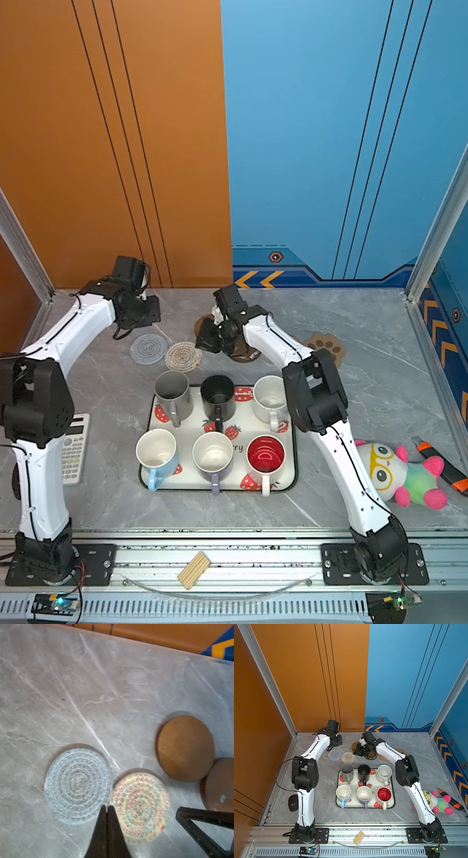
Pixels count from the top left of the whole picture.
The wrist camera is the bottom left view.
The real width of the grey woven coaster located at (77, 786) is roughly 102 millimeters.
